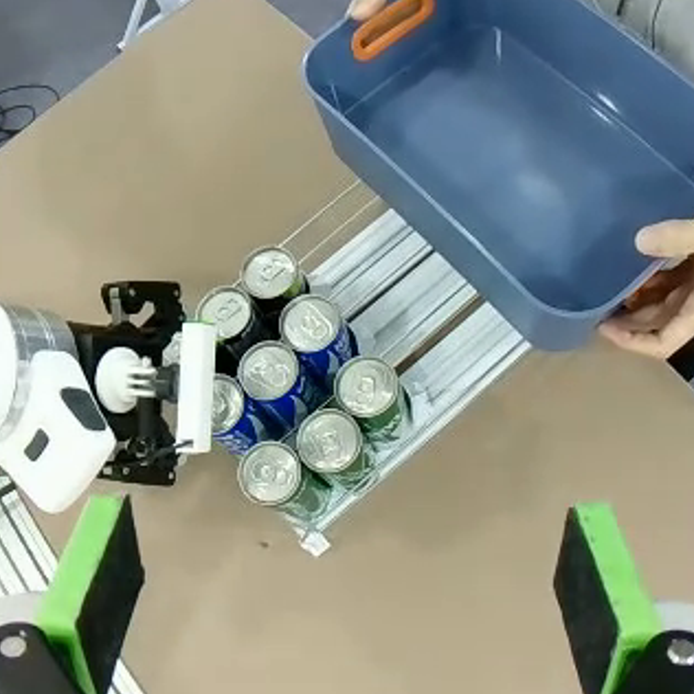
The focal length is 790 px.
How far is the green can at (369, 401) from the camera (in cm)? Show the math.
True size ≈ 4.7 cm
Edge pixels: (352, 416), (397, 378)
Size in the image = √((397 − 352)² + (416 − 378)²) = 59 px
Depth = focal length × true size / size in the image = 790 × 4.7 / 59 = 62.9 cm
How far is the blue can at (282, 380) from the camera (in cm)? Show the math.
True size ≈ 4.7 cm
Edge pixels: (255, 402), (300, 367)
Size in the image = √((300 − 255)² + (402 − 367)²) = 57 px
Depth = focal length × true size / size in the image = 790 × 4.7 / 57 = 65.1 cm
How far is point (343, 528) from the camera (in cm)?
72.6
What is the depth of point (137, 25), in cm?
214.8
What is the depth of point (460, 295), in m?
0.79
